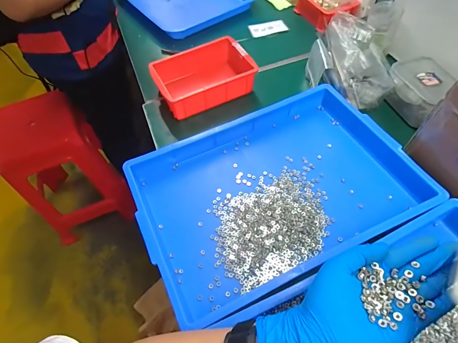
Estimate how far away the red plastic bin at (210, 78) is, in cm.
60.5
